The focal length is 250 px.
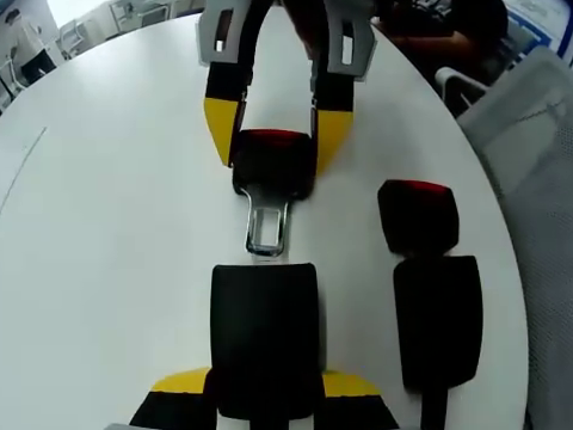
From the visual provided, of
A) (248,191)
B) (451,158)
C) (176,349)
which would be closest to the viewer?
(176,349)

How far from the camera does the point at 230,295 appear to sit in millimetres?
105

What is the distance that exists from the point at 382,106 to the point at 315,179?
0.426 ft

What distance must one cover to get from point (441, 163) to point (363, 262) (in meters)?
0.133

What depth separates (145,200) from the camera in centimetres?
16.5

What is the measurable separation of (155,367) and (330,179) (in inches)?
6.54

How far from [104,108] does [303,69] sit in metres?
0.241

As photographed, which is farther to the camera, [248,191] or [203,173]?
[203,173]

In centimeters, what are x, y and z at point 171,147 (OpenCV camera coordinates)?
(-9.4, -5.9, 19.1)

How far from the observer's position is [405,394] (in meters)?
0.109

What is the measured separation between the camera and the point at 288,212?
15.9 cm

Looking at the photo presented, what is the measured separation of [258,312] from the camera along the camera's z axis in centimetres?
10.3

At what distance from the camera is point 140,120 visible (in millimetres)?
213

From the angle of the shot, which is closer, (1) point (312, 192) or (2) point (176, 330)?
(2) point (176, 330)

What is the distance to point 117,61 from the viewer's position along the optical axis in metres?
0.310

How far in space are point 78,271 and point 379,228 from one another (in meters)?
0.215

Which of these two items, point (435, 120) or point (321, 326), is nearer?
point (321, 326)

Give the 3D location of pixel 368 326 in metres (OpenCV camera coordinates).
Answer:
(0.048, 0.062, 0.130)

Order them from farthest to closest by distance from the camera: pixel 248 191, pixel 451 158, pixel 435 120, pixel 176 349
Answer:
pixel 435 120 → pixel 451 158 → pixel 248 191 → pixel 176 349

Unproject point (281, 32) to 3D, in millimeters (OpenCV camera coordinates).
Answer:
(0, -293, 330)

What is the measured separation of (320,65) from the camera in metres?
0.127

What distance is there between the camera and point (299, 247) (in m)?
0.152

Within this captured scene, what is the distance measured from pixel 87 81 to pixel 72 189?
0.269 meters
